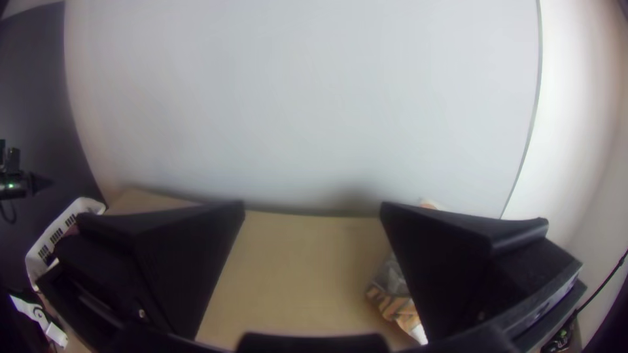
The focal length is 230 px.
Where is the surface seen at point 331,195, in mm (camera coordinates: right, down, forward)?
(55, 143, 701)

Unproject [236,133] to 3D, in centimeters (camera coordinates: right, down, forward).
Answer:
(-23.9, -5.2, 66.0)

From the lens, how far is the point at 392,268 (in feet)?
1.12

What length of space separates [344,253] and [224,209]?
0.44 metres

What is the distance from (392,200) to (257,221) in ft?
1.36

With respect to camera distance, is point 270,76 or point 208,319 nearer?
point 208,319

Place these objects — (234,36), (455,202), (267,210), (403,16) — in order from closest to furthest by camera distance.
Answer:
(403,16) < (234,36) < (455,202) < (267,210)

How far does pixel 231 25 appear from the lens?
0.52m

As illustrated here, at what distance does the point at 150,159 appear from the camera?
0.79m

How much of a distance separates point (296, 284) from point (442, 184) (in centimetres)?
52.2

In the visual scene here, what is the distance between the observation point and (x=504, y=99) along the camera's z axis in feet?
1.53

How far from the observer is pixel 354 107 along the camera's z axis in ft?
1.87

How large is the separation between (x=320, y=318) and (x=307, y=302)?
0.139 ft

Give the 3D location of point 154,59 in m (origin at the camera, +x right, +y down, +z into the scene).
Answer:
(-0.562, -0.316, 0.592)

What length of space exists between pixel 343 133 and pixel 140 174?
97.7 centimetres

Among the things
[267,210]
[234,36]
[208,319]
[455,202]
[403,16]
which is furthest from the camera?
[267,210]

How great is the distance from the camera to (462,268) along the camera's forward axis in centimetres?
4.8

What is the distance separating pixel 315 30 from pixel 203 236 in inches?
21.25

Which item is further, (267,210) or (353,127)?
(267,210)

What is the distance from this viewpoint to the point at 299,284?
392 mm

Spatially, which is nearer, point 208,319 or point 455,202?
point 208,319

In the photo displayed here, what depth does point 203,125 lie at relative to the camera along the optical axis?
2.197 ft

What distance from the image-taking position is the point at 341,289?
37.6 cm
